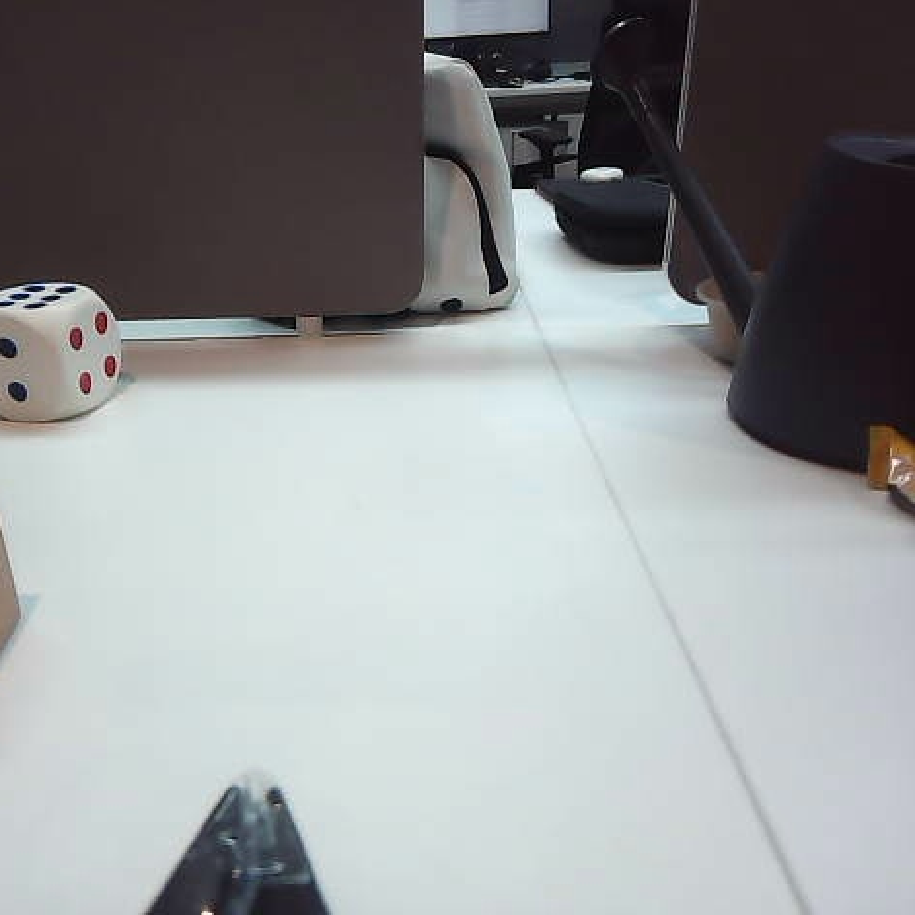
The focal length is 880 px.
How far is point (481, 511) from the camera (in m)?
0.49
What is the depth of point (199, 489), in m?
0.53
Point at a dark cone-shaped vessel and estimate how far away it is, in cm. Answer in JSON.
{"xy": [851, 294], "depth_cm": 49.1}
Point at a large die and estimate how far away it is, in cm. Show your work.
Position in the image: (43, 349)
Endpoints: (42, 283), (42, 421)
Apparent span = 421 - 283 = 138 px
Real span ≈ 10.4 cm
Depth = focal length · real span / apparent span = 880 · 10.4 / 138 = 66.3 cm
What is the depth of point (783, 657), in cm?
36.5
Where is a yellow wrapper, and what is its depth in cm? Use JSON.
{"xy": [910, 477], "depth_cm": 46.8}
